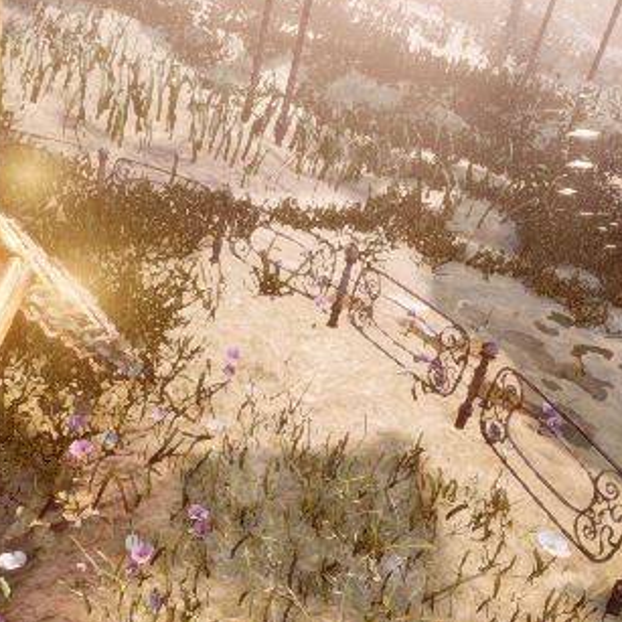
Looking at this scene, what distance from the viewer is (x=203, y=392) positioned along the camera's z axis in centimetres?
657

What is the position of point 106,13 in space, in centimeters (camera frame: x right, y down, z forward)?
(-693, -1007, 2018)

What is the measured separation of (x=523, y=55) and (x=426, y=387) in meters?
31.3

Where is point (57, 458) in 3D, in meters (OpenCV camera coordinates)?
(-2.20, 1.24, 5.58)

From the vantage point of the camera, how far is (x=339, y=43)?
23905 mm

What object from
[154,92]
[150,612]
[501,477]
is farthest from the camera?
[154,92]

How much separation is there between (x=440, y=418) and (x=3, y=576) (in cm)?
422

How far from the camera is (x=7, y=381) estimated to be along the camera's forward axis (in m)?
6.17

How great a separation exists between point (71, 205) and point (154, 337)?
3.24 m

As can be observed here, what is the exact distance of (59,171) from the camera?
34.0ft

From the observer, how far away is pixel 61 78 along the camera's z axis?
45.1ft

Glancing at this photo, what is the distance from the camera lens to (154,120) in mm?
13135

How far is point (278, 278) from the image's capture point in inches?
338

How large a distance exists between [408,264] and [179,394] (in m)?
5.03

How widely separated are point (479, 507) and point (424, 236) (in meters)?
5.90

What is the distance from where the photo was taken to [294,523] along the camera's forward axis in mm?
5439

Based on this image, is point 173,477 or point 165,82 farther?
point 165,82

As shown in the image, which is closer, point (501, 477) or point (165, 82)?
point (501, 477)

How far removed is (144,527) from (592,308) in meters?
7.10

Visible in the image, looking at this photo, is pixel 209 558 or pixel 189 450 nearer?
pixel 209 558

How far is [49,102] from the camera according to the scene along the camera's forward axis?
12.1 metres

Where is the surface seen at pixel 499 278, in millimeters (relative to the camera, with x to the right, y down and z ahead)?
(2956, -604, 10766)

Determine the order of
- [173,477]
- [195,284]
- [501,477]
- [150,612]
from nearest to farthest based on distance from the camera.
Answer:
[150,612]
[173,477]
[501,477]
[195,284]
